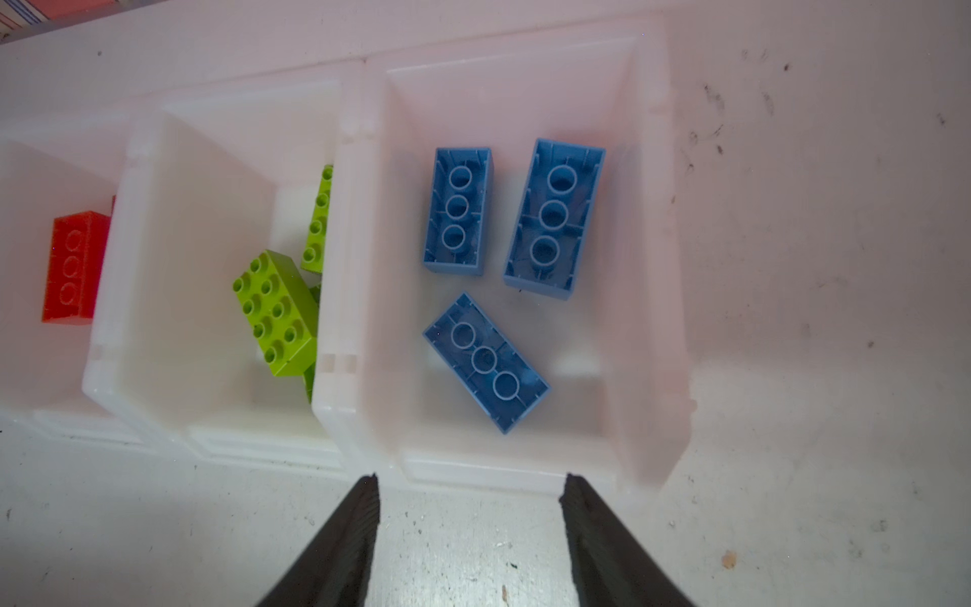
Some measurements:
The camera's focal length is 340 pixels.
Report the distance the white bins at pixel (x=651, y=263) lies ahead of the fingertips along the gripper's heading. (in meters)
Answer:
I'd say 0.044 meters.
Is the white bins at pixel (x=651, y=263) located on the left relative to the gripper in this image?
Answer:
No
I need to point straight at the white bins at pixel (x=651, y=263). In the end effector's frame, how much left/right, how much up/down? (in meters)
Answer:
It's 0.063 meters right and 0.047 meters up in the gripper's frame.
